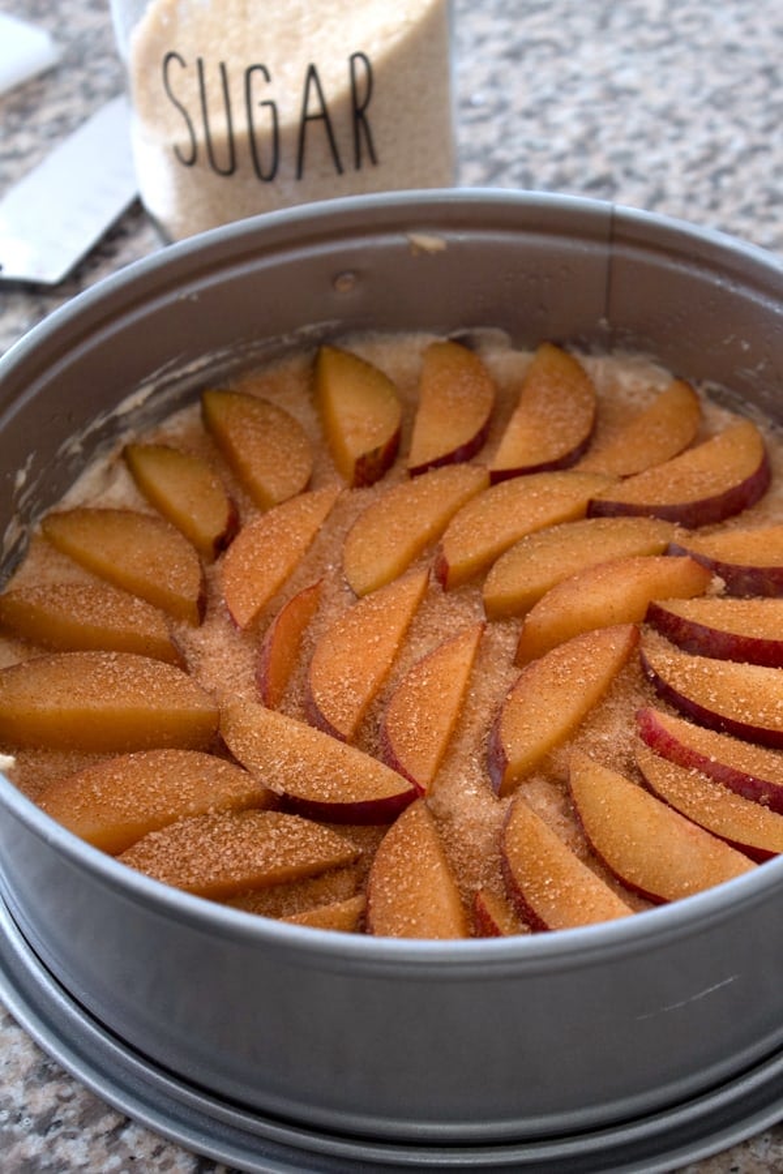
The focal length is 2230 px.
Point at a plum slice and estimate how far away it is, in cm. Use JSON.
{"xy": [238, 852], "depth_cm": 52.9}
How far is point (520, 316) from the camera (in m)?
0.677
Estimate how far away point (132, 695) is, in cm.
57.1
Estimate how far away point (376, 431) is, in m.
0.652
